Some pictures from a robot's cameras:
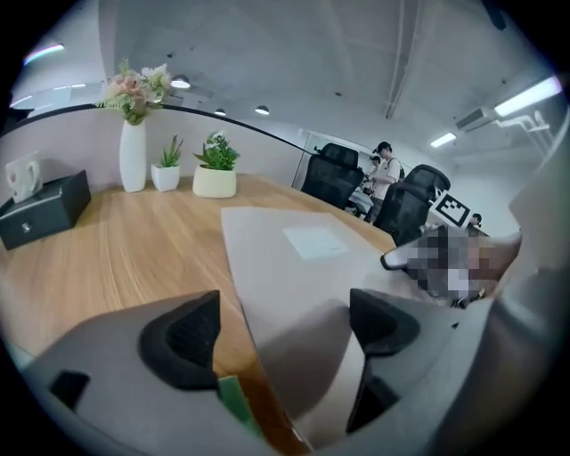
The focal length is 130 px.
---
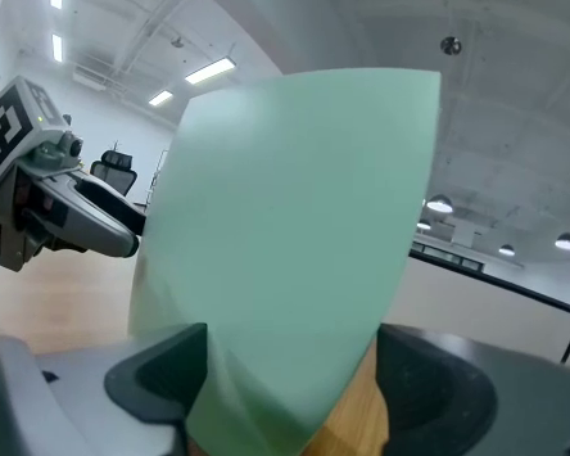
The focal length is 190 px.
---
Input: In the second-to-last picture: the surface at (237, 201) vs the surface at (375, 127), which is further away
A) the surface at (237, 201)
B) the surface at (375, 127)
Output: B
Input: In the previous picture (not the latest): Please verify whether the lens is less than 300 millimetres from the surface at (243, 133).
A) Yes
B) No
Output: B
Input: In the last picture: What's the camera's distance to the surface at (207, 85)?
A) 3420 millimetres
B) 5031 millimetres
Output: A
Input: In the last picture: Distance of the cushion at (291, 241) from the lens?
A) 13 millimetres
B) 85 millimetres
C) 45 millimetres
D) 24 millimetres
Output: B
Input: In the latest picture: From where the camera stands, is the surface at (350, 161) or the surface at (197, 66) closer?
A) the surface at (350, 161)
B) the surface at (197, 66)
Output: A
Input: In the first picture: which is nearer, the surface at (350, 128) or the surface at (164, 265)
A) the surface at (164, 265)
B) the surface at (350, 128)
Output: A
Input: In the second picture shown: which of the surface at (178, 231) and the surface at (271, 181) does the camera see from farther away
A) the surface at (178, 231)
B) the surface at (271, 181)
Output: A
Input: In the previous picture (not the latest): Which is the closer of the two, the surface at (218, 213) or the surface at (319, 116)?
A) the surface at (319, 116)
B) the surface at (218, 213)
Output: B
